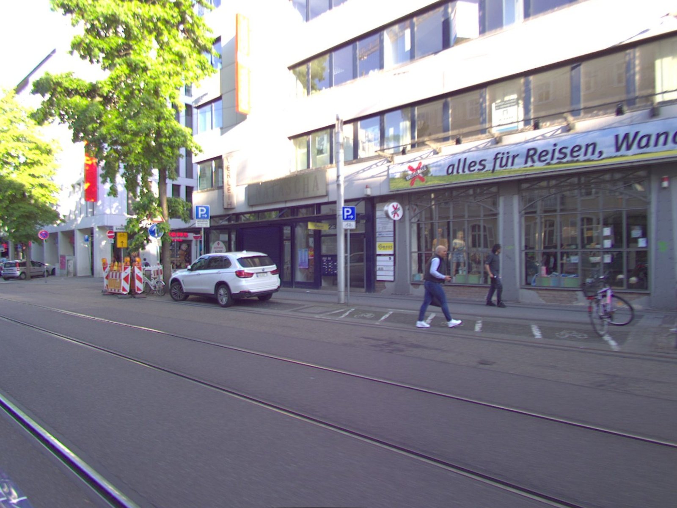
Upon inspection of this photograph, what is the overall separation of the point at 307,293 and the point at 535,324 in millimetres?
9497

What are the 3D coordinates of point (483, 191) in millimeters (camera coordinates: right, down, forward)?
(5265, -2189, 15573)

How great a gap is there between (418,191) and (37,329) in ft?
38.0

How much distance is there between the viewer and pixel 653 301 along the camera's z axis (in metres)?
11.1

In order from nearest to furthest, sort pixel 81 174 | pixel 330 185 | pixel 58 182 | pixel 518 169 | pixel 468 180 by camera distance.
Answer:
pixel 518 169, pixel 468 180, pixel 330 185, pixel 81 174, pixel 58 182

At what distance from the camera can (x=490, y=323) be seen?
9.59 meters

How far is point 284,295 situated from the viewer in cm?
1648

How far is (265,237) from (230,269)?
7.11 metres

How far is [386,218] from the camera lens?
1606 centimetres

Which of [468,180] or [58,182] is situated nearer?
[468,180]

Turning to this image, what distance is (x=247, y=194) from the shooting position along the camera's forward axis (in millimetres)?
20439

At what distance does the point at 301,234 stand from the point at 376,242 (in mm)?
4264

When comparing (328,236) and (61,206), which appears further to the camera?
(61,206)

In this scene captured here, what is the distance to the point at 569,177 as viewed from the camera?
12925mm

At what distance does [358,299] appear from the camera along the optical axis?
14.7 metres

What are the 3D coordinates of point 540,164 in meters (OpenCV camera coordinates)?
(5.70, -2.47, 12.17)

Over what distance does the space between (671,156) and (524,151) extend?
10.9 feet

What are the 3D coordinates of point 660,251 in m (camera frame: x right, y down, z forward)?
(8.09, -0.06, 11.01)

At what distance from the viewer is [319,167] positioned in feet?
60.3

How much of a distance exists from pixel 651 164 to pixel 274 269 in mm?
10864

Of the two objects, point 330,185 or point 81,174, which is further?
point 81,174

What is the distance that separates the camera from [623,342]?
7.42 meters

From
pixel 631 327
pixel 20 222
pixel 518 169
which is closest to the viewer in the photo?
pixel 631 327
